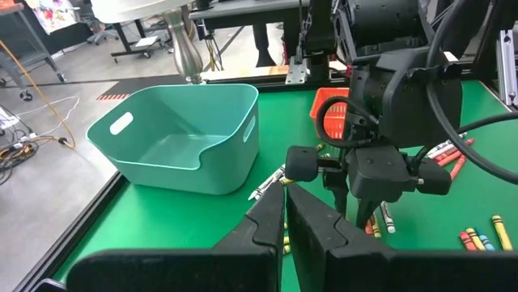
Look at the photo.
[INFO] sideways offset of the yellow crayon at (497, 219) from fingertips: right 28.0 cm
[INFO] Fingers up or down in cam image for the orange-red crayon at (466, 238): down
[INFO] the yellow crayon at (497, 219) offset above or below gripper aim (wrist camera): down 13.6 cm
[INFO] gripper lateral delta to the orange-red crayon at (466, 238): right 23.4 cm
[INFO] forward end effector travel left to the orange-red crayon at (466, 238): 15.8 cm
